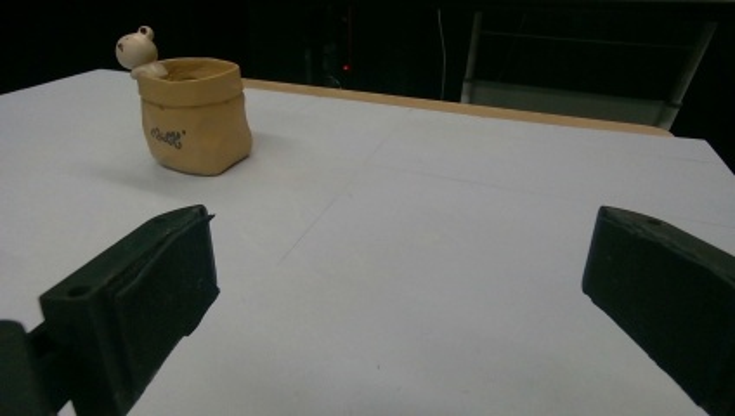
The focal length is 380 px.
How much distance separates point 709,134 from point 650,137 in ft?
5.21

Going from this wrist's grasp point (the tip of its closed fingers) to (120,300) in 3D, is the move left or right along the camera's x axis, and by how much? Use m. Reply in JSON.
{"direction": "left", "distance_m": 0.046}

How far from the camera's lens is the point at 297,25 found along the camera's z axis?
151.8 centimetres

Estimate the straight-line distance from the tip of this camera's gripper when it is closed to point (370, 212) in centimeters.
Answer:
15.1

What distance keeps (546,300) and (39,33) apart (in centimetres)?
142.3

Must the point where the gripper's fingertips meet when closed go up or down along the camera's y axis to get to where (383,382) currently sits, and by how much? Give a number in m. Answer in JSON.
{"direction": "down", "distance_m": 0.070}

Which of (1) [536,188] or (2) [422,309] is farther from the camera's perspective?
(1) [536,188]

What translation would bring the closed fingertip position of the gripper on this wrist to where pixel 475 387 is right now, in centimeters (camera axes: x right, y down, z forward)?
(3.8, 7.1, 4.5)

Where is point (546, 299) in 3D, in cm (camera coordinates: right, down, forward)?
(9.7, 4.8, 19.6)

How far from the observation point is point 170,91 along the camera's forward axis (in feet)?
0.86

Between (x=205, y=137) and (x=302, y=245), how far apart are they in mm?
124

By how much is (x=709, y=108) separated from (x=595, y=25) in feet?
1.86

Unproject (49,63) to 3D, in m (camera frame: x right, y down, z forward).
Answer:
(-0.914, -0.425, 1.081)

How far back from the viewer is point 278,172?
31.0cm

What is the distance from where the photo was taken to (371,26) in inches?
69.34

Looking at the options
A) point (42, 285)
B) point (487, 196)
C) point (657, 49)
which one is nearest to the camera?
point (42, 285)

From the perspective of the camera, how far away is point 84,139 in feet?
1.20

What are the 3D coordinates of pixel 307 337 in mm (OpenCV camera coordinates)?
(-26, 60, 176)

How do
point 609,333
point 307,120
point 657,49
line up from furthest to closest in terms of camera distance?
point 657,49 > point 307,120 > point 609,333

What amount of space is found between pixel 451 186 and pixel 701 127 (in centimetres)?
178.3

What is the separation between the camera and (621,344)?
0.567ft

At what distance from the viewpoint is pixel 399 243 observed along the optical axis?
0.767 feet

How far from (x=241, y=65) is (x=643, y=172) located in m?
1.37

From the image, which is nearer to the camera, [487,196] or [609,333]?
[609,333]

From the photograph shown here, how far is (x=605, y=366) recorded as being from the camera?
16.3 cm

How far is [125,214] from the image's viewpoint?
0.26 m

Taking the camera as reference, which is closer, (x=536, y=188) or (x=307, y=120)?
(x=536, y=188)
